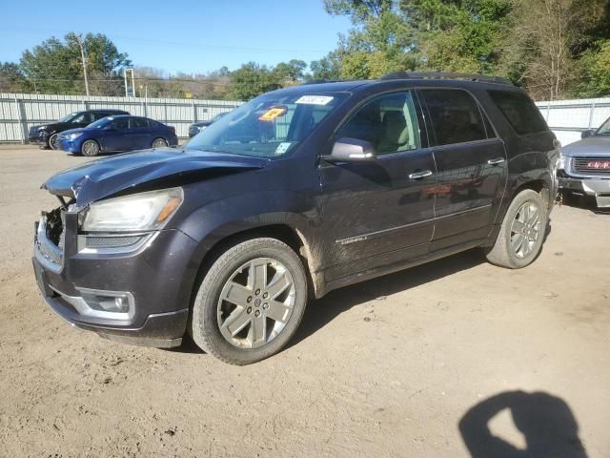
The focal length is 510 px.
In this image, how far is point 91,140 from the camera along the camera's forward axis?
57.8 feet

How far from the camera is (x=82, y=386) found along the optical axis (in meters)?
2.97

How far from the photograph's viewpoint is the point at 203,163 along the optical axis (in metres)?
3.15

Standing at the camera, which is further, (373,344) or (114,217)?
(373,344)

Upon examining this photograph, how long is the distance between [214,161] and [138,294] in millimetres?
968

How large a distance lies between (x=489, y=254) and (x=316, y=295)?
94.9 inches

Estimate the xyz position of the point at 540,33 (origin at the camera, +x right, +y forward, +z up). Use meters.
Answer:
(13.46, 28.83, 11.12)

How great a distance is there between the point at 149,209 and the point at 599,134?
8620 millimetres

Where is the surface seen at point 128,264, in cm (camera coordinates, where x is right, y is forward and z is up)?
(-97, 278, -20)

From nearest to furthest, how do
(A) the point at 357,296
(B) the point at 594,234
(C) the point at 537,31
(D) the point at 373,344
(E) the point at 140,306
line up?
1. (E) the point at 140,306
2. (D) the point at 373,344
3. (A) the point at 357,296
4. (B) the point at 594,234
5. (C) the point at 537,31

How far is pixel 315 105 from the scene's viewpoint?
12.5ft

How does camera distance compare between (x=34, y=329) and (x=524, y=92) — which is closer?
(x=34, y=329)

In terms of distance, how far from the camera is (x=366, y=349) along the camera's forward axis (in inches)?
137

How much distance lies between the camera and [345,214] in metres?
3.51

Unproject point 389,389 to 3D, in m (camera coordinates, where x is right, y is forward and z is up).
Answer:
(0.50, 2.99, -0.95)

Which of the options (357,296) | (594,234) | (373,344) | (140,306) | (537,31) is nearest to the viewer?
(140,306)

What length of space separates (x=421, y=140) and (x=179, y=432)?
2.75 m

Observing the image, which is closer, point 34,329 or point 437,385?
point 437,385

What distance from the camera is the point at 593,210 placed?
27.8 ft

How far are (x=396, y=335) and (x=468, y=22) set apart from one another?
37.4 m

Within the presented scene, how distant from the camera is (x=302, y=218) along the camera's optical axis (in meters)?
3.29

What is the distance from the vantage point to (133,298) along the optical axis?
2826 millimetres

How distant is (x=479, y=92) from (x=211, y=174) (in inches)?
115
